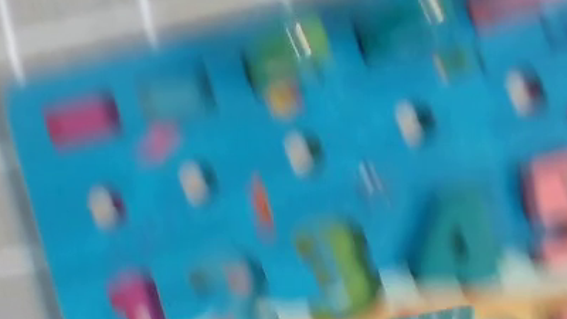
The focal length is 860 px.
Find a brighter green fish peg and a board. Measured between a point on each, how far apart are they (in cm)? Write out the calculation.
Brighter green fish peg: pixel (296, 47), depth ≈ 29.7 cm
Board: pixel (272, 179), depth ≈ 29.8 cm
Difference in the image plane ≈ 4.6 cm
Depth difference = 29.8 − 29.7 = 0.1 cm
Straight-line distance = √(difference in the image plane² + depth difference²) = √(4.6² + 0.1²) = 4.6 cm
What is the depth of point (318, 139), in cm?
29.7
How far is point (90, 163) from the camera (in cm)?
29.9
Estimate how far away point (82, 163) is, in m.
0.30
